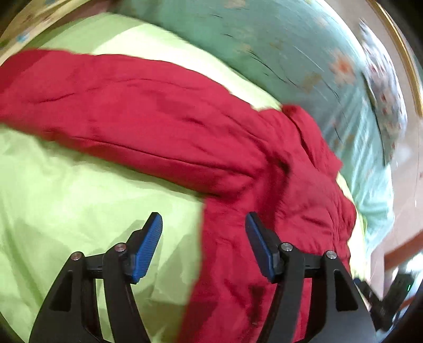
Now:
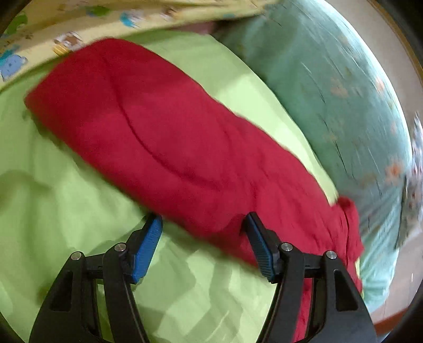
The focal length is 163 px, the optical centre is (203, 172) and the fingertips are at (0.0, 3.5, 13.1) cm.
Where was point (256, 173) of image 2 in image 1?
[98, 83]
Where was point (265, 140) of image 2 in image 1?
[121, 61]
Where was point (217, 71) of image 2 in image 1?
[100, 36]
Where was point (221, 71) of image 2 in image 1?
[104, 33]
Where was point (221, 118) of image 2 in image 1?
[76, 62]
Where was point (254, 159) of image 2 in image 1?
[100, 76]
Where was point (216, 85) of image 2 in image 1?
[95, 45]
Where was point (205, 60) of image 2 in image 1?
[90, 32]
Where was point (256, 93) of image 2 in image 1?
[142, 36]
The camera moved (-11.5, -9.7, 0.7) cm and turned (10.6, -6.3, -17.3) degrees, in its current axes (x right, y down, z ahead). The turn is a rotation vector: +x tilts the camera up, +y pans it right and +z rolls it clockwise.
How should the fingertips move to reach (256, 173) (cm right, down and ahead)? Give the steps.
In image 1: (98, 83)
Lens distortion: too large to triangulate
Depth ≈ 14.4 cm
Right of the camera = (x − centre x) × depth ÷ focal length = (256 − 203) × 14.4 ÷ 163 = 4.7 cm
Down from the camera = (y − centre y) × depth ÷ focal length = (173 − 172) × 14.4 ÷ 163 = 0.1 cm
Offset = (right, down, depth) − fingertips = (4.7, 0.1, 14.4) − (0.0, 3.5, 13.1) = (4.7, -3.4, 1.3) cm
If I closed now, would that point be between the fingertips? no
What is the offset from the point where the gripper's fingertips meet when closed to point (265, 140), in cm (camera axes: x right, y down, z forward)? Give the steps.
In image 1: (121, 61)
Lens distortion: too large to triangulate
Depth ≈ 17.6 cm
Right of the camera ≈ 7.0 cm
Down from the camera ≈ -3.7 cm
Offset = (right, down, depth) − fingertips = (7.0, -3.7, 17.6) − (0.0, 3.5, 13.1) = (7.0, -7.2, 4.5) cm
If I closed now, would that point be between the fingertips? no
